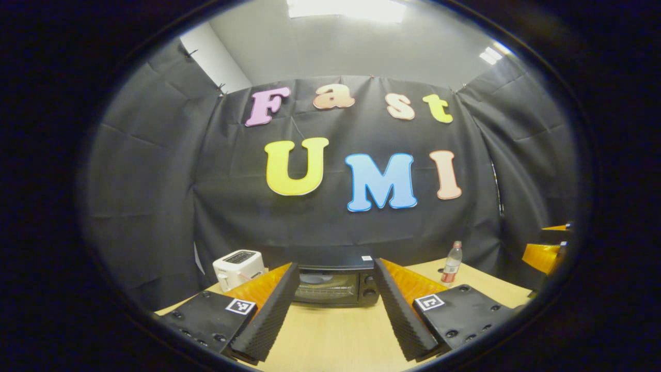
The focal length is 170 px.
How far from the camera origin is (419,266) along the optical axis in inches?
25.83

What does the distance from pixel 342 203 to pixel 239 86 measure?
6.496 ft

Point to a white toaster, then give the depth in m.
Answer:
(237,266), 0.449 m

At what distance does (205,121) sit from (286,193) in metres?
0.886

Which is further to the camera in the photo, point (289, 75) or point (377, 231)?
point (289, 75)

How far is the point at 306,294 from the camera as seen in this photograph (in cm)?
43.5

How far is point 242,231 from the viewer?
816 mm

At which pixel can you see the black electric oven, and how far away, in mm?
(330,283), 430 mm

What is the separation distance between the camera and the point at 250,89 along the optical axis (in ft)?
3.303

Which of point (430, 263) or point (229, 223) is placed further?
point (229, 223)

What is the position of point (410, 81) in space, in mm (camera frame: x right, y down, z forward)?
(630, -972, 920)

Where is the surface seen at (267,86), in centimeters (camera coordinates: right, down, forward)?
(-51.2, -94.1, 101.0)

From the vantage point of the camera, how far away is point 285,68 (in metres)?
1.643

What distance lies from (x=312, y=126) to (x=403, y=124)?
56.1cm

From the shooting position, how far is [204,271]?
71.9 cm

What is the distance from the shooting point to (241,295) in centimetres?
7.4

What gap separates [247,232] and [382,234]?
0.735 meters

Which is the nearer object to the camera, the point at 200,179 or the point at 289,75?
the point at 200,179

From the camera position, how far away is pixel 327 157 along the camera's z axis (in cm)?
87.2
